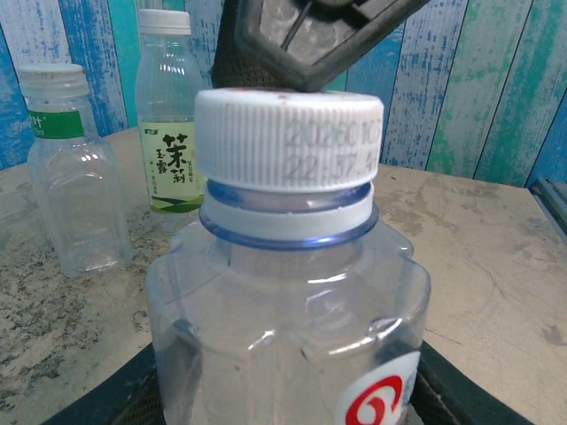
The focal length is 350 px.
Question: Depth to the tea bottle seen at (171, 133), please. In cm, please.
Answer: Its depth is about 29.6 cm.

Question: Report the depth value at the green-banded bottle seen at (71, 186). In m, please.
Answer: About 0.252 m from the camera.

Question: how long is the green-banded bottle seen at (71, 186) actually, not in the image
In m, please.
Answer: Estimated 0.162 m.

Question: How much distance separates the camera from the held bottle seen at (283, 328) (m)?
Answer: That's 0.054 m.

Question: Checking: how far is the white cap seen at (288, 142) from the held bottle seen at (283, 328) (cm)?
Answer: About 2.9 cm.

